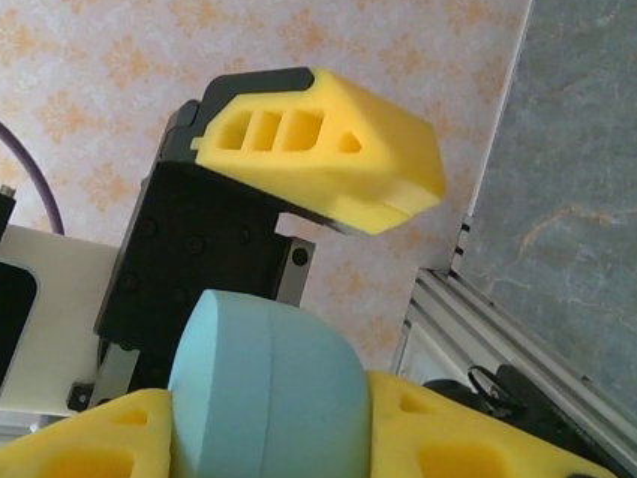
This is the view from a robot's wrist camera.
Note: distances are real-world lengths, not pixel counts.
A straight line from pixel (279, 167) to pixel (526, 298) would be 488 mm long.
The estimated depth of pixel (77, 294) from the camera is 170 mm.
The z-distance from the camera to pixel (421, 221) is 762 mm.
Measured from the camera, the farther of pixel (171, 259) and pixel (604, 36) is pixel (604, 36).
The estimated distance from pixel (508, 107) to pixel (604, 36) is 136 mm.
The image puts pixel (279, 167) at a depth of 134 mm.
The z-distance from the camera to pixel (526, 298) is 572 mm.
